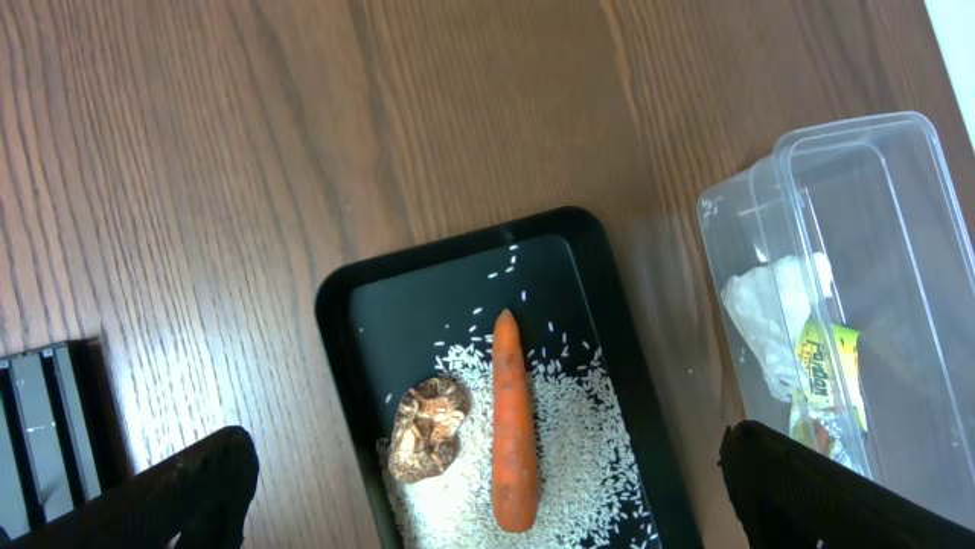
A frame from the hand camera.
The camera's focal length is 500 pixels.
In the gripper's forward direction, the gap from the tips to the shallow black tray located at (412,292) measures 0.217 m.
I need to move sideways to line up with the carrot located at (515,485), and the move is 0.016 m to the right.
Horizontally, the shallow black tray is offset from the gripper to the left.
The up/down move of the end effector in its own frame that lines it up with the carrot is 0.175 m down.
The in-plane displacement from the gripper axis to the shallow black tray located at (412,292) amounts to 0.051 m to the left and 0.081 m down.
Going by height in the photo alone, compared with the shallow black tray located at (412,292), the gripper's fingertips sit lower.
